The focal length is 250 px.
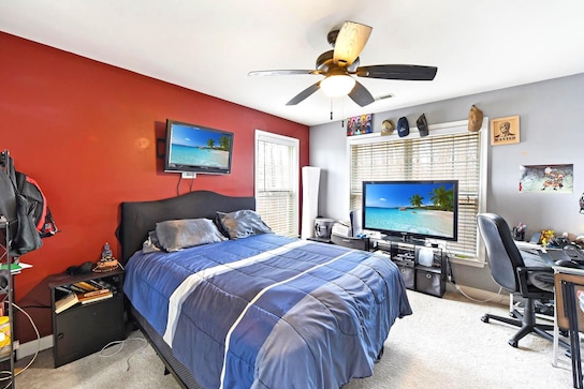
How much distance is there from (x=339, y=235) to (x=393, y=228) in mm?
769

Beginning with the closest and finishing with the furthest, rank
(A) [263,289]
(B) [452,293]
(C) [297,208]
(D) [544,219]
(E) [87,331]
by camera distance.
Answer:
(A) [263,289] → (E) [87,331] → (D) [544,219] → (B) [452,293] → (C) [297,208]

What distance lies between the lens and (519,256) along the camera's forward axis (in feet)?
6.86

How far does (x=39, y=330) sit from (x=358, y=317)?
2.54 metres

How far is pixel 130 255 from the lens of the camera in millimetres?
2520

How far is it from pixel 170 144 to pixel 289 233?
98.3 inches

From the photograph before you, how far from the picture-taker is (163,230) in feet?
8.31

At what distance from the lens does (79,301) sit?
81.0 inches

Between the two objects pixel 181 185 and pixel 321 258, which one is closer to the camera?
pixel 321 258

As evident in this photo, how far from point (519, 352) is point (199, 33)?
3.57 meters

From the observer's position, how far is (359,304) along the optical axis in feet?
4.90

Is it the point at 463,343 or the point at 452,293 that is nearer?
the point at 463,343

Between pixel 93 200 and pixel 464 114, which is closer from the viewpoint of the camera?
pixel 93 200

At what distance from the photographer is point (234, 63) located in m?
2.34

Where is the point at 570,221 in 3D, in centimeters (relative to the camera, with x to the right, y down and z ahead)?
(280, 27, 252)

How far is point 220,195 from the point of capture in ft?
10.9

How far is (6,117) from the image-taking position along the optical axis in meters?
1.94

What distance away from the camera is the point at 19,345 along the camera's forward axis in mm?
2030

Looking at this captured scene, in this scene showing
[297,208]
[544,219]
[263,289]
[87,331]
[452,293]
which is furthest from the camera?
[297,208]

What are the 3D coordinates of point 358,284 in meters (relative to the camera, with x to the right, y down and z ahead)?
(0.43, 0.57, 1.64)

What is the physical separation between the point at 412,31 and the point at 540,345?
110 inches

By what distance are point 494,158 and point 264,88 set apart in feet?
9.21

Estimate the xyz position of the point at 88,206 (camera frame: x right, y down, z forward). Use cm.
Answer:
(-183, 10, 234)
